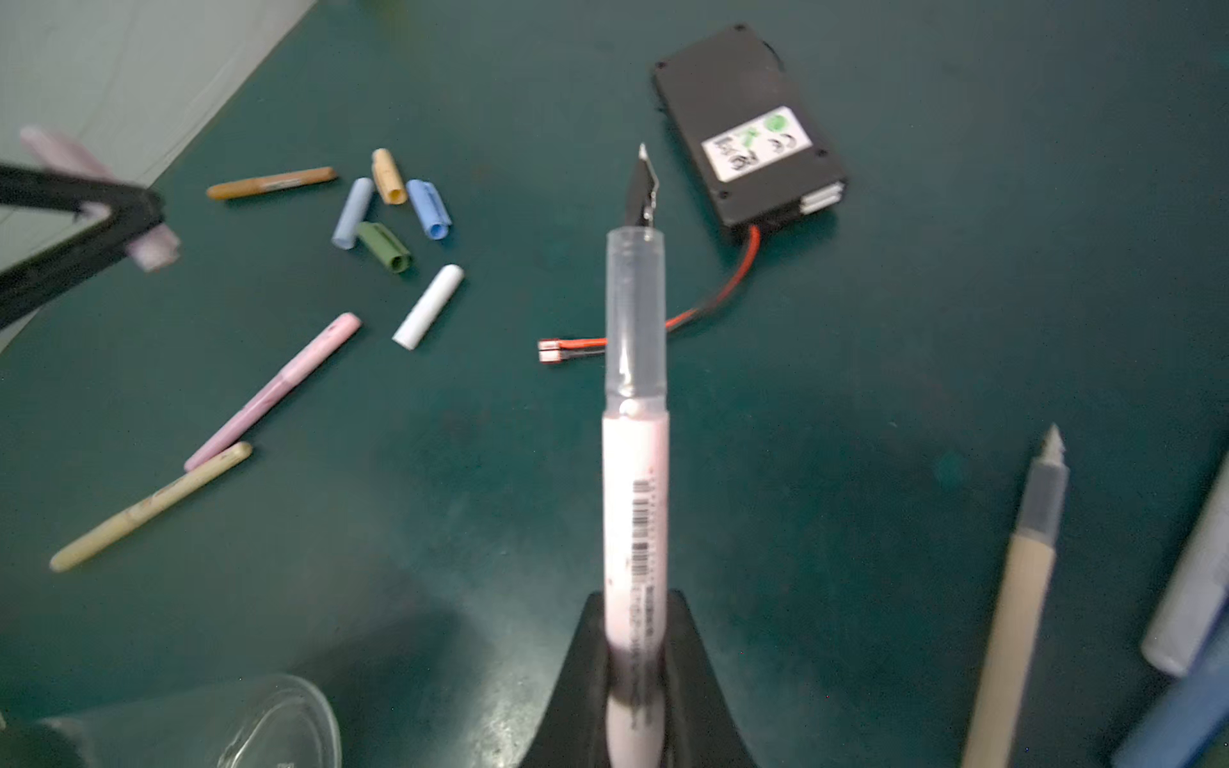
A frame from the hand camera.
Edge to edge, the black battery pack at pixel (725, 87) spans 0.069 metres.
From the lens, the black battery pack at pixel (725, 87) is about 0.261 metres away.
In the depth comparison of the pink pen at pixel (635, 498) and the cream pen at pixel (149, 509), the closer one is the pink pen.
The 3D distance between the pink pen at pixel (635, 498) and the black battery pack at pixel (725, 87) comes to 0.262 metres.
